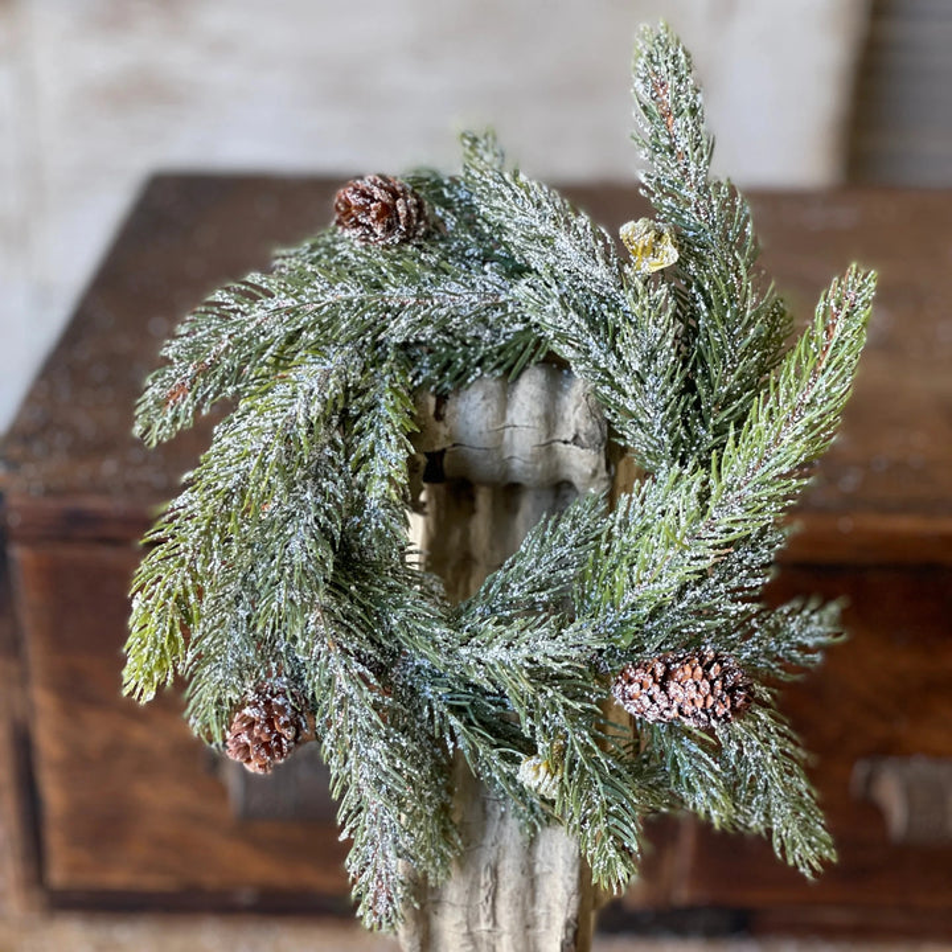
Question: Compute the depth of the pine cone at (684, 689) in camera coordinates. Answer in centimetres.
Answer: Approximately 55.2 centimetres

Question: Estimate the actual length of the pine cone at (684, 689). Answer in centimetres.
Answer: Approximately 4.2 centimetres

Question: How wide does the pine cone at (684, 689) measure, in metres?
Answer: Approximately 0.022 metres

